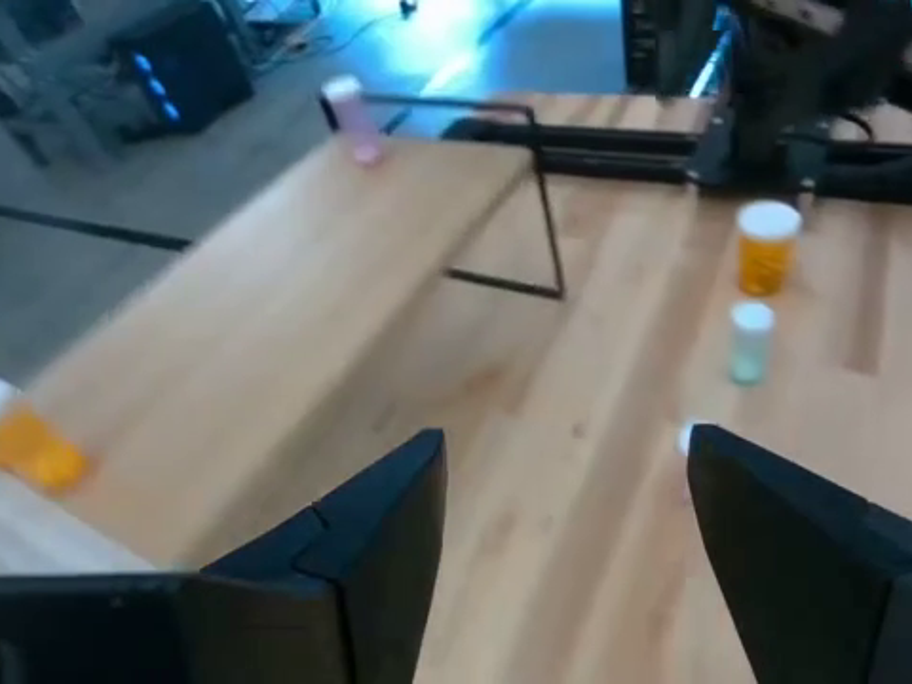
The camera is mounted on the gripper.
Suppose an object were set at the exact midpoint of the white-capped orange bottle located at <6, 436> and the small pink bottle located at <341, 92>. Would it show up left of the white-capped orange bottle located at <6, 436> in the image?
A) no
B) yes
A)
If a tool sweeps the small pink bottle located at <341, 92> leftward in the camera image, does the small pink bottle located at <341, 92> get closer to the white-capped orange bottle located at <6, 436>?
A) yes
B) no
A)
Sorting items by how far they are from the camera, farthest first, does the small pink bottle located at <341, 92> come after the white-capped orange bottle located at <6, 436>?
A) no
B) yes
A)
